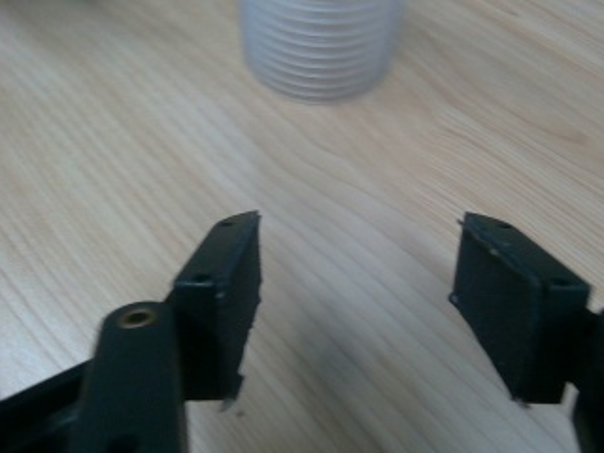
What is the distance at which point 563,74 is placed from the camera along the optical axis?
0.676 ft

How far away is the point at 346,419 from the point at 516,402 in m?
0.05

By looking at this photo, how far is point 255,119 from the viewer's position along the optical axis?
0.18 meters

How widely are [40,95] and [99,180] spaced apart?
0.181 feet

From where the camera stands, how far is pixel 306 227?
0.499ft

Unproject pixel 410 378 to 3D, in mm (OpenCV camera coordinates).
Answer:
(34, 48, 127)

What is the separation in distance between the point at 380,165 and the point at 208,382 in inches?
4.73

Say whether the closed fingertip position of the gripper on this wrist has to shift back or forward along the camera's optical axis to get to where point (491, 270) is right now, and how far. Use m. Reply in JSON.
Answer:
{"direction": "back", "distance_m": 0.029}

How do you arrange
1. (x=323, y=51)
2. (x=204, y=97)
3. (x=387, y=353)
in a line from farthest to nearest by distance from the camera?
(x=204, y=97)
(x=323, y=51)
(x=387, y=353)

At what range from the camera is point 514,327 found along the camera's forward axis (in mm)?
75

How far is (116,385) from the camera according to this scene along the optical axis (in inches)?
2.11

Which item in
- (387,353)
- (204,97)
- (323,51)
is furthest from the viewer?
(204,97)

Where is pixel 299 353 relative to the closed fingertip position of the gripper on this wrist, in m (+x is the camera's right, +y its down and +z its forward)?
(-0.014, 0.034, 0.017)

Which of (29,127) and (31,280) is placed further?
(29,127)

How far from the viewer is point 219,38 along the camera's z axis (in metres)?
0.20

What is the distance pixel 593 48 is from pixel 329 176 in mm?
178

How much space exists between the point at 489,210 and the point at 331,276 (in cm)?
7.1

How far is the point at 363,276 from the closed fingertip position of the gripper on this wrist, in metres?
0.03

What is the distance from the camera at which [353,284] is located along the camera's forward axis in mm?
142

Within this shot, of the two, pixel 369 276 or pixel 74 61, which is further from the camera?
pixel 74 61

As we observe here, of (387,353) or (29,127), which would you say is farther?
(29,127)

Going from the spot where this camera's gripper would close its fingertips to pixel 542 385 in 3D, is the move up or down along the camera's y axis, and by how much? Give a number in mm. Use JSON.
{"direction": "down", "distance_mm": 23}

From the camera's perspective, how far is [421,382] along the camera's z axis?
4.98 inches

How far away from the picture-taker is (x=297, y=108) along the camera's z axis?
0.598 ft

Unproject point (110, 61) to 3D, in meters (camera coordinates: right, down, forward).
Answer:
(-0.088, -0.076, 0.191)

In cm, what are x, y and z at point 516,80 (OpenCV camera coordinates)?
(10.8, -7.4, 20.2)

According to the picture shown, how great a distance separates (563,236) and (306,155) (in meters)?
0.11
